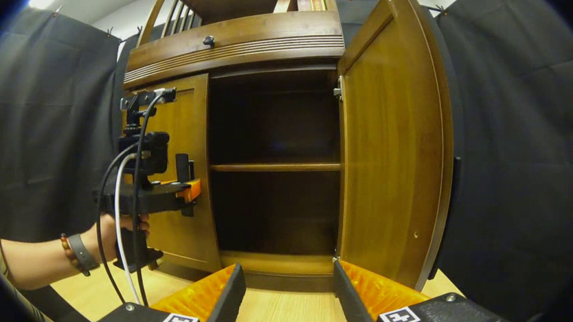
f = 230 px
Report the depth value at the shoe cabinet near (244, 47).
38.9 cm.
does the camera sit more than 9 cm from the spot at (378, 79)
Yes.
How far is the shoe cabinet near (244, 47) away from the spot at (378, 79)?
31.3 cm.
